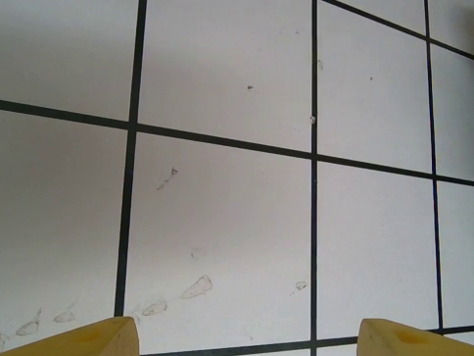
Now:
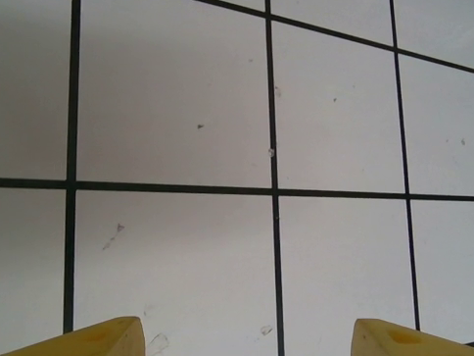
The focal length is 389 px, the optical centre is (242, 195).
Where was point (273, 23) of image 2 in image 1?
[319, 1]
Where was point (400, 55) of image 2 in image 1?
[431, 44]
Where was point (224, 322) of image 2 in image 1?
[263, 273]
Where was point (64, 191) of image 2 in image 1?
[125, 132]
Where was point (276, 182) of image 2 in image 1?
[315, 148]
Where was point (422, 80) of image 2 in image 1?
[452, 71]
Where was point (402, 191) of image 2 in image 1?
[430, 172]
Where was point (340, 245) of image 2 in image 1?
[371, 215]
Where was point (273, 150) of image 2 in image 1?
[314, 118]
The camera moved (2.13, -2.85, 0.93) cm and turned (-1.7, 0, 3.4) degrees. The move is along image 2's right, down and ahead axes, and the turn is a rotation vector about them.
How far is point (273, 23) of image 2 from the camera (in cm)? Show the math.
In image 1: (319, 1)
Lens distortion: small
Without the rotation = (319, 1) rotated by (1.7, 0, -3.4) degrees = (308, -18)
Shift in y = -18 - 23 = -41 px
Pixels from centre = -18 - 195 = -213 px
Depth = (focal length * move down - pixels from centre * move ahead) / shift = (389 * (-2.85) - (-213) * 0.93) / (-41) = (-1108.65 - (-198.09)) / (-41) = -910.56 / (-41) = 22.2 cm
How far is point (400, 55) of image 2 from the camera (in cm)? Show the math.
In image 1: (431, 44)
Lens distortion: small
Without the rotation = (431, 44) rotated by (1.7, 0, -3.4) degrees = (424, 19)
Shift in y = 19 - 55 = -36 px
Pixels from centre = 19 - 195 = -176 px
Depth = (focal length * move down - pixels from centre * move ahead) / shift = (389 * (-2.85) - (-176) * 0.93) / (-36) = (-1108.65 - (-163.68)) / (-36) = -944.97 / (-36) = 26.2 cm
